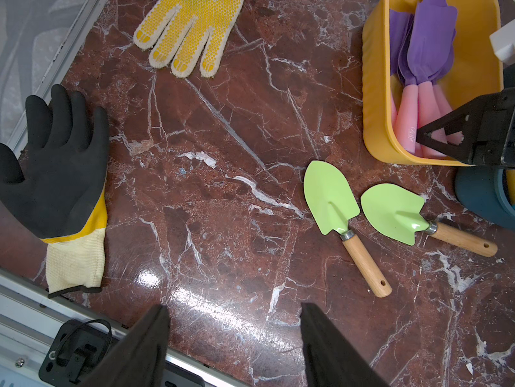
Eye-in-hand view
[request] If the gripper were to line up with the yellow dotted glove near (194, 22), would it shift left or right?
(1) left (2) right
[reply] (1)
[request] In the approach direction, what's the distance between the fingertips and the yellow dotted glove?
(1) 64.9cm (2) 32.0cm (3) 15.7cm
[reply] (2)
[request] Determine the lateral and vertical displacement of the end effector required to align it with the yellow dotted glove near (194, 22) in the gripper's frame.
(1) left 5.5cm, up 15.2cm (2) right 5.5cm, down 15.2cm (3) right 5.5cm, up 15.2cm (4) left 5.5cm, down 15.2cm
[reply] (1)
